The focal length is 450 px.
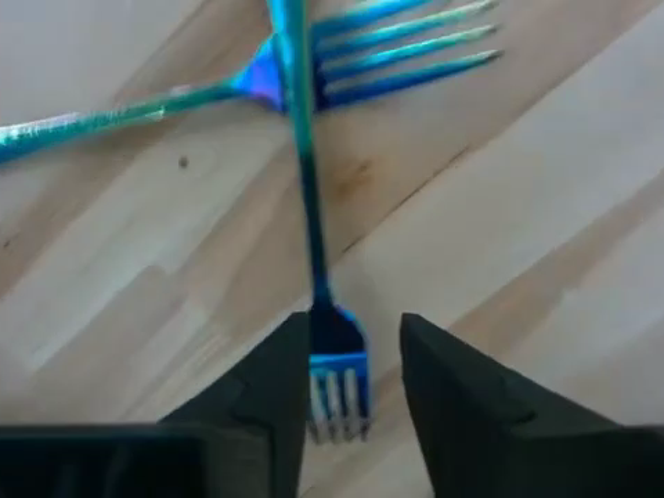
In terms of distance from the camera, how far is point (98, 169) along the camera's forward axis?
0.469 ft

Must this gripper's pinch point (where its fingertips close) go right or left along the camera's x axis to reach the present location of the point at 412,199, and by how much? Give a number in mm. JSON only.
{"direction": "right", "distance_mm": 20}

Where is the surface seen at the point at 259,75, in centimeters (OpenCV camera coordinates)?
(-2.2, -5.1, 13.1)

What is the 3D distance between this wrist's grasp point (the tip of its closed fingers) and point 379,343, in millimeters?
58

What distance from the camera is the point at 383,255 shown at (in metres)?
0.154

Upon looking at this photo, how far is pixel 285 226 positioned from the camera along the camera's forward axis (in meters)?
0.150

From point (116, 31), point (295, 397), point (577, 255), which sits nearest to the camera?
point (295, 397)

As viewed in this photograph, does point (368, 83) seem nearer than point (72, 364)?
Yes

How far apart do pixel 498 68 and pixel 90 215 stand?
138 millimetres

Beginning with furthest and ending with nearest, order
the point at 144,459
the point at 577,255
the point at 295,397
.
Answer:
the point at 577,255 → the point at 295,397 → the point at 144,459

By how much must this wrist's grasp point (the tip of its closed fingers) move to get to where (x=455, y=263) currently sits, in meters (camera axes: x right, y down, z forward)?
(0.036, -0.015, 0.045)

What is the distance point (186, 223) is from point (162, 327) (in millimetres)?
42

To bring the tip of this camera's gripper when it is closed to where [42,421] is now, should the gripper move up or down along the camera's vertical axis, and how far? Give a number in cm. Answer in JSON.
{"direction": "down", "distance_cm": 5.0}

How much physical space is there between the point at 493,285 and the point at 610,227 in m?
0.042

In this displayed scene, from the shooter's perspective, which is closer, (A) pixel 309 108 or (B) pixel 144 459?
(B) pixel 144 459

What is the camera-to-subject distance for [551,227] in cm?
15.1

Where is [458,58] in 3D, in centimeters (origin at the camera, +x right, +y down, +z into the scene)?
(3.7, -5.6, 13.4)

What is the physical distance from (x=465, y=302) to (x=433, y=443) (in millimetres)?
82

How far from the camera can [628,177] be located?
0.479ft

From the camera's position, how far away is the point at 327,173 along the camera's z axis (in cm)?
14.4

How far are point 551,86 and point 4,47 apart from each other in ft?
0.541

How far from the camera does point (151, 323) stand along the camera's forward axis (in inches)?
6.34

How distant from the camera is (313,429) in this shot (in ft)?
0.576

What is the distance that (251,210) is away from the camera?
5.82 inches

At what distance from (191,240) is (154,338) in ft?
0.139

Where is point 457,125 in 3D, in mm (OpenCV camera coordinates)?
(38, -38, 140)

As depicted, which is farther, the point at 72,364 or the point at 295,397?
the point at 72,364
